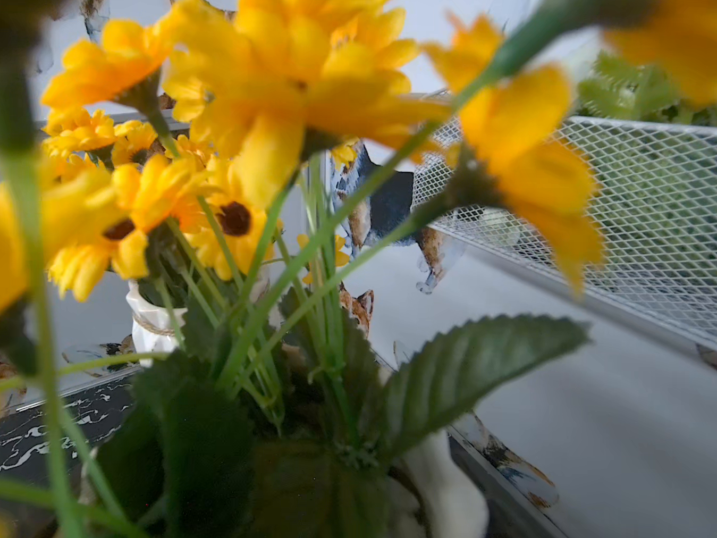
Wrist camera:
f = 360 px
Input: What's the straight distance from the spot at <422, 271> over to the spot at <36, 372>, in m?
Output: 0.558 meters
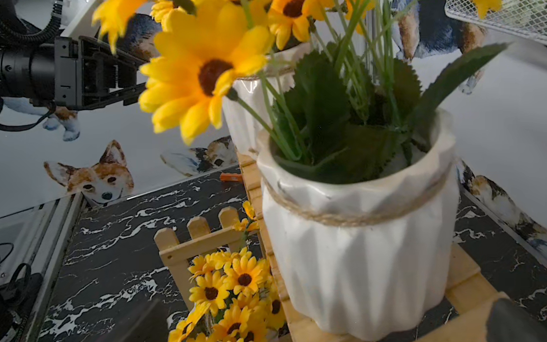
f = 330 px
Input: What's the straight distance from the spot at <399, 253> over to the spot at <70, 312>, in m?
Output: 0.593 meters
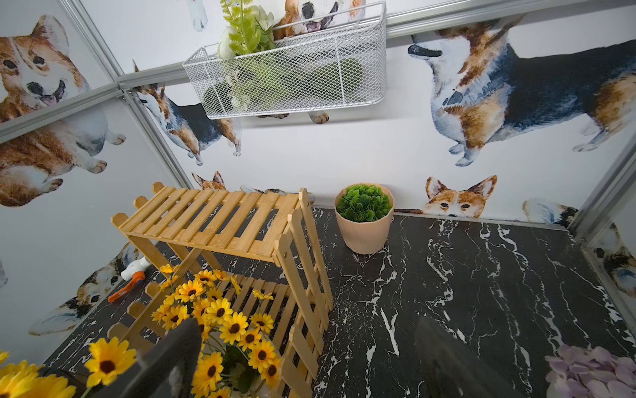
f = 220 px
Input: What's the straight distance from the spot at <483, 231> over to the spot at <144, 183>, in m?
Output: 1.024 meters
